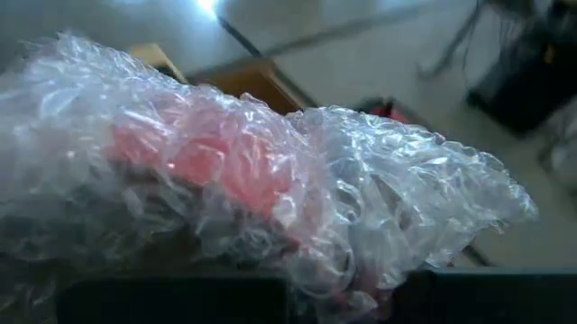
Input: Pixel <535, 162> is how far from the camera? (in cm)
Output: 61.9 cm
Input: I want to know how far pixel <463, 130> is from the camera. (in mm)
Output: 653 mm
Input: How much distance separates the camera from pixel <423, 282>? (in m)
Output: 0.036 m
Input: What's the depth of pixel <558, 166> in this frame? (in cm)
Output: 60.7 cm
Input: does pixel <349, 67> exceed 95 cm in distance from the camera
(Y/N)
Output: N
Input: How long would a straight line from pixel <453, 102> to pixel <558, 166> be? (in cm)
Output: 24.6 cm
